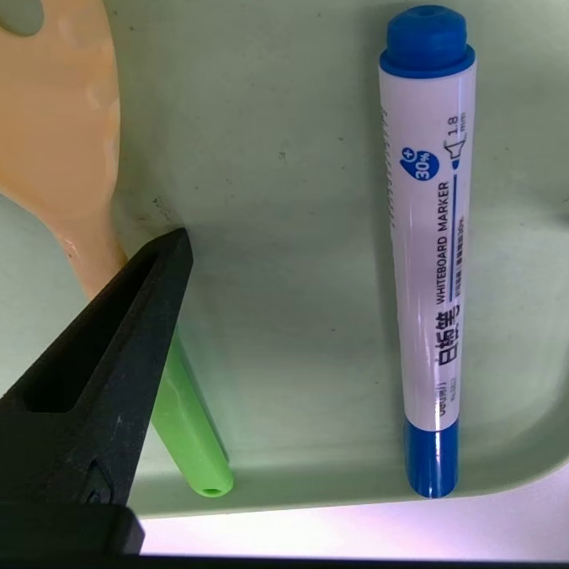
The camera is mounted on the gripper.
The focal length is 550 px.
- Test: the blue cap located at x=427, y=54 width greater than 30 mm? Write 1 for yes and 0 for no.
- 0
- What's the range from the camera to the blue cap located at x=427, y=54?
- 84 mm
